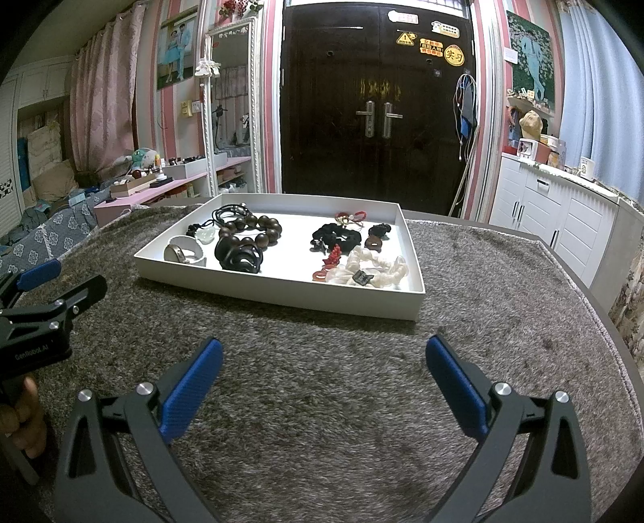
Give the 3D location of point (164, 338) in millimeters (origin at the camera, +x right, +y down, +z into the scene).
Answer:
(-145, 68, 187)

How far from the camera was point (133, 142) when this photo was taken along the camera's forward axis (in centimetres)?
155.0

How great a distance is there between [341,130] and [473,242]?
1565 mm

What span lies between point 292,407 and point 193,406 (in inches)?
3.72

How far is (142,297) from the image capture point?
0.232m

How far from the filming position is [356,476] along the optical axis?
0.104 metres

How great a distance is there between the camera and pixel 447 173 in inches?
62.97

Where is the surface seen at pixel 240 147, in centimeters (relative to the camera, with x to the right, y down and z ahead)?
(-65.8, -93.9, 175.5)

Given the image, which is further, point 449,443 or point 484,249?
point 484,249

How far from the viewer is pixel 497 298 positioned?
0.242 metres

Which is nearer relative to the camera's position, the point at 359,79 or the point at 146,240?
the point at 146,240

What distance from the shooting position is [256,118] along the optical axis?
1.362 metres

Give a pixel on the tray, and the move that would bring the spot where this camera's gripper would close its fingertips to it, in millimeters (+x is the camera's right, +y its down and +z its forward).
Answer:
(281,295), offset (-38, -8, 96)

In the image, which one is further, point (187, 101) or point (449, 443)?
point (187, 101)

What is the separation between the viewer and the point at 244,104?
4.729 feet

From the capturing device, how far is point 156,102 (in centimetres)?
135.5

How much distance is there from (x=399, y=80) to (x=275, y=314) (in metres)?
1.832

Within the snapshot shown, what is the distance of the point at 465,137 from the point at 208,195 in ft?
6.340
